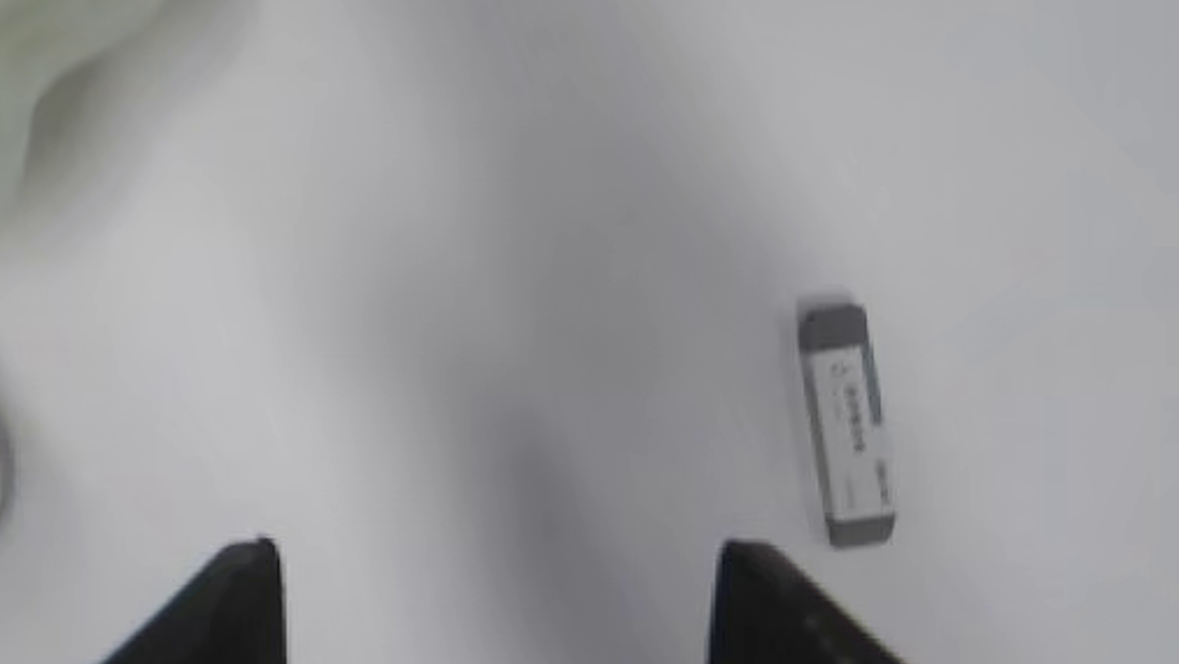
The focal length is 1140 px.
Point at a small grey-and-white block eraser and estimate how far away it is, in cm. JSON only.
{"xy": [839, 376], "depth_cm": 28.9}
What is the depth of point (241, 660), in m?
0.100
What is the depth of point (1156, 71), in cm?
29.2
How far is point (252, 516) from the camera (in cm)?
29.8
